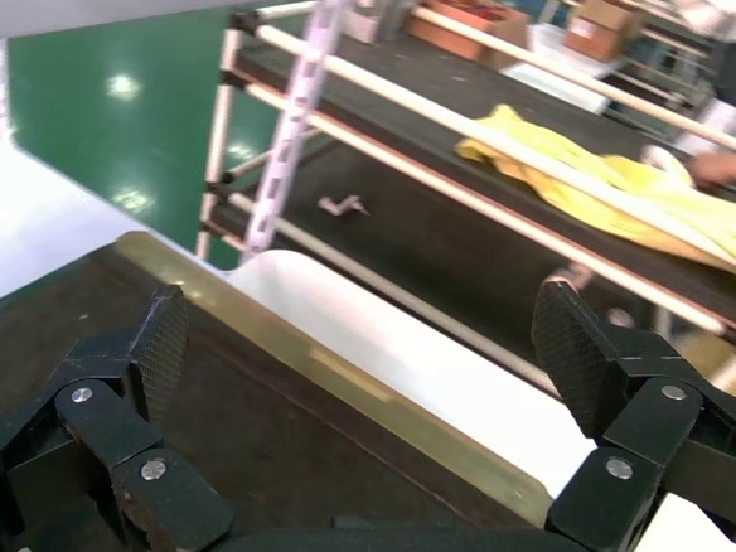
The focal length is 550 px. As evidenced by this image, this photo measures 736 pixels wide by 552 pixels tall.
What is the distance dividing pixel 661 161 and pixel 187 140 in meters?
1.718

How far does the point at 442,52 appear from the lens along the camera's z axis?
1493 mm

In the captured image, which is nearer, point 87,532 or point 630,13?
point 87,532

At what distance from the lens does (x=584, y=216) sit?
3.091 ft

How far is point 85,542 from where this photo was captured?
316mm

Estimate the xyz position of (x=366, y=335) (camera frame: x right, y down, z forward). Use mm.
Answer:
(-3, 63, 584)

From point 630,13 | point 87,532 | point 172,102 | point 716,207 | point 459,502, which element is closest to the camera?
point 87,532

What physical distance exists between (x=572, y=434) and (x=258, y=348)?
0.336 metres

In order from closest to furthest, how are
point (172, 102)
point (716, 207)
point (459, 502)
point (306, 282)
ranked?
point (459, 502)
point (306, 282)
point (716, 207)
point (172, 102)

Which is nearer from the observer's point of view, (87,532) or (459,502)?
(87,532)

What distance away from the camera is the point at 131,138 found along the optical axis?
6.812 feet

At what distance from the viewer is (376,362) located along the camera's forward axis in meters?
0.561

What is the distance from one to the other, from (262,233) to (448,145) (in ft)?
1.612

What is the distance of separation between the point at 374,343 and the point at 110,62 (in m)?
2.378

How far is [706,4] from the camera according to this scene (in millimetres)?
1237

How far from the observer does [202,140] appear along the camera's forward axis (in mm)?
2234

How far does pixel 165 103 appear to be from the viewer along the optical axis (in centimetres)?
231.3

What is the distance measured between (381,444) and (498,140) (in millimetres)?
642

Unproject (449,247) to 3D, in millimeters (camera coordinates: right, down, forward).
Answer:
(205, -73, 1428)

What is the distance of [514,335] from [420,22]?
2.921ft

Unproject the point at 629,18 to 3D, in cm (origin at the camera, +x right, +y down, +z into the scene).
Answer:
(149.7, -148.5, 324.0)

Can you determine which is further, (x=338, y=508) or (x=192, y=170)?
(x=192, y=170)

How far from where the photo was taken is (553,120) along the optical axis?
132.1 centimetres
